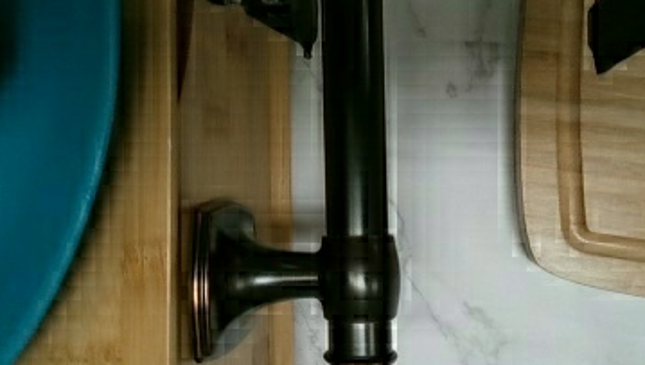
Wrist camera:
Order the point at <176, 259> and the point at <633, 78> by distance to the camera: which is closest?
point at <176, 259>
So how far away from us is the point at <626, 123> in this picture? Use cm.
23.1
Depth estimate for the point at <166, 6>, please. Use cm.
15.3
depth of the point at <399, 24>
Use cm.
27.0
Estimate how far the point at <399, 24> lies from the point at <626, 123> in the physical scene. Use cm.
11.2
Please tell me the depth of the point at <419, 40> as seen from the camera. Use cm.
26.8
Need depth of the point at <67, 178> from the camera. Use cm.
13.8
